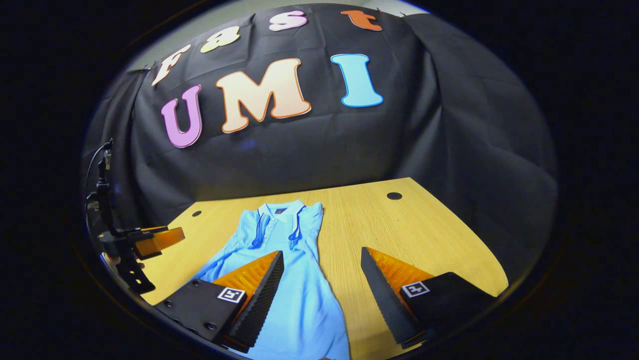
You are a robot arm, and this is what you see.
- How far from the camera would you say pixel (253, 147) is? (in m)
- about 0.569 m
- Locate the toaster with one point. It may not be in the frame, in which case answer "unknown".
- unknown
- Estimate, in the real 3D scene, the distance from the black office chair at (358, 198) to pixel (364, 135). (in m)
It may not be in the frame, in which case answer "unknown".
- unknown
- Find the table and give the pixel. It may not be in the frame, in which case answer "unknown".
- (424, 235)
